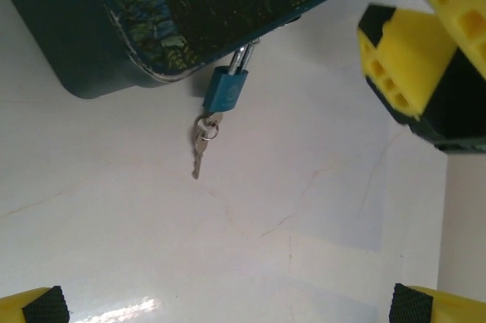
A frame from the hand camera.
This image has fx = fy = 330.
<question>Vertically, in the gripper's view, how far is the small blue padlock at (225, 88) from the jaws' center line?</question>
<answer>4.0cm up.</answer>
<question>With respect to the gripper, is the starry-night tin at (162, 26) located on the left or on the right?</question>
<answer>Pretty sure it's left.</answer>
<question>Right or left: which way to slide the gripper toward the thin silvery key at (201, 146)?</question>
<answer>Looks like left.</answer>
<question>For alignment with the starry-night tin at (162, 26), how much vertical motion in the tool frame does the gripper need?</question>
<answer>7.2cm up.</answer>
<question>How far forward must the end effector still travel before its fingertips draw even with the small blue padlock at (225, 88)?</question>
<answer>Approximately 12.2cm.</answer>
